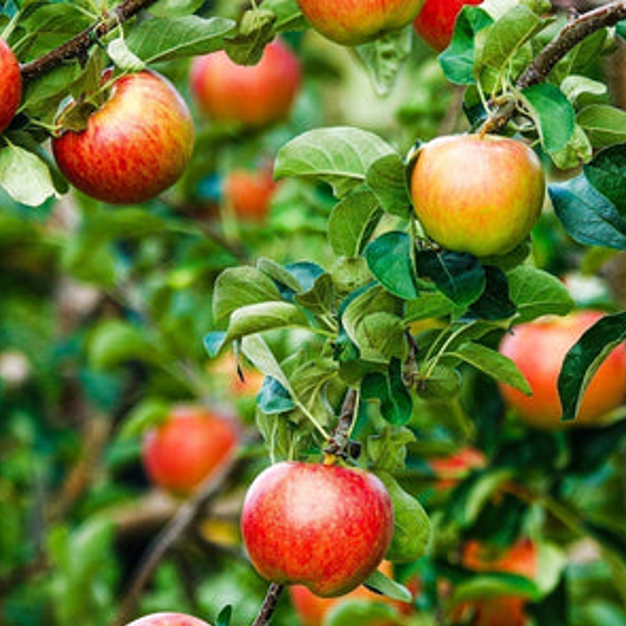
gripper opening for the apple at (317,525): 76 millimeters
